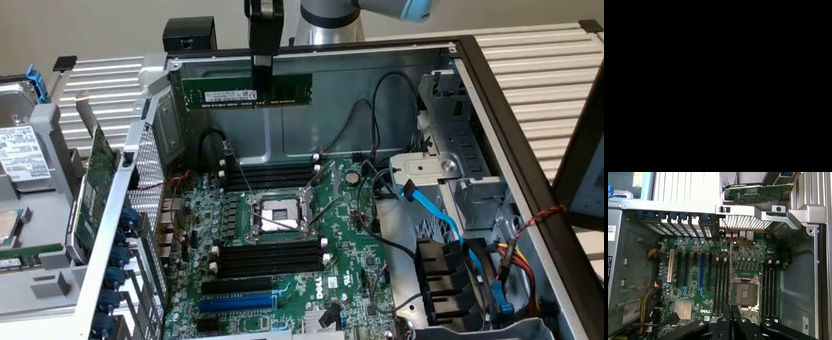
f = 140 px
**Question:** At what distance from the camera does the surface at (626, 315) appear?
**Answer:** Roughly 261 mm.

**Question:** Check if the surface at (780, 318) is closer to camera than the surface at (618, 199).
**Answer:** No.

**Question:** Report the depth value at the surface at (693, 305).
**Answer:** Roughly 358 mm.

